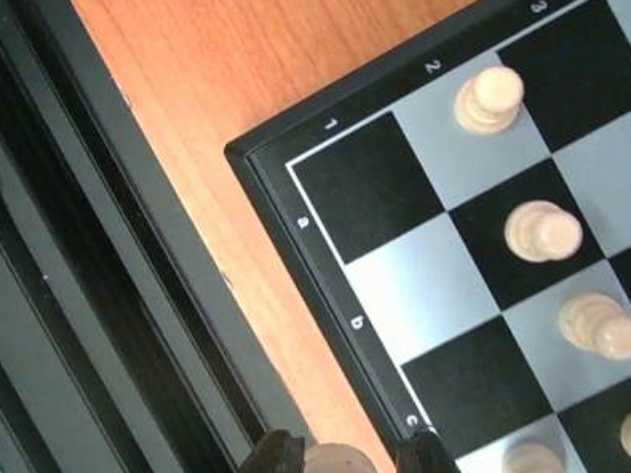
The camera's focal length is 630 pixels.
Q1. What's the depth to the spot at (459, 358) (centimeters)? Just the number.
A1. 17.1

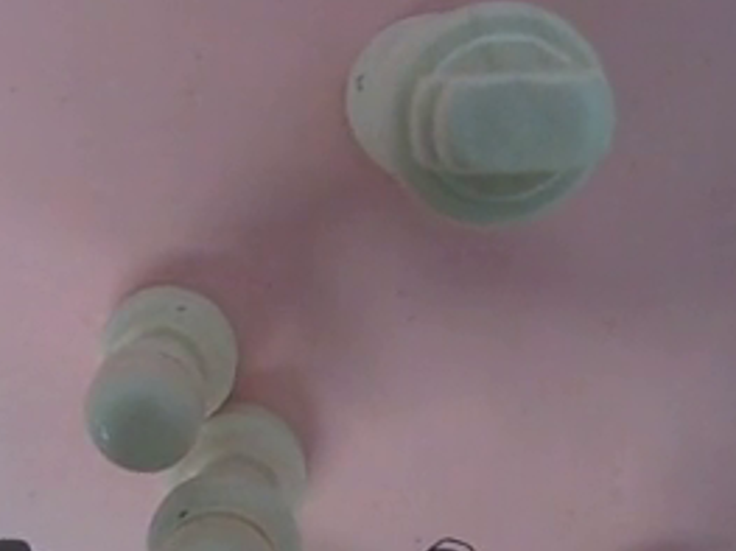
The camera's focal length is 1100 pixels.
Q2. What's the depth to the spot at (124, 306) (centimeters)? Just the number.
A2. 12.5

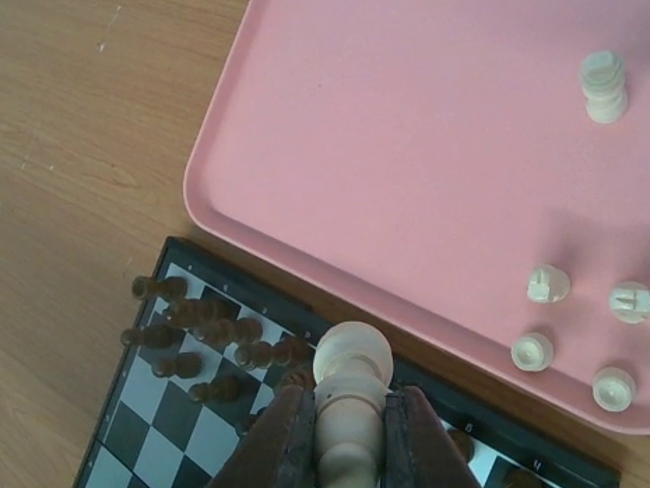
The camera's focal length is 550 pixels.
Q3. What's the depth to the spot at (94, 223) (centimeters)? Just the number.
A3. 41.9

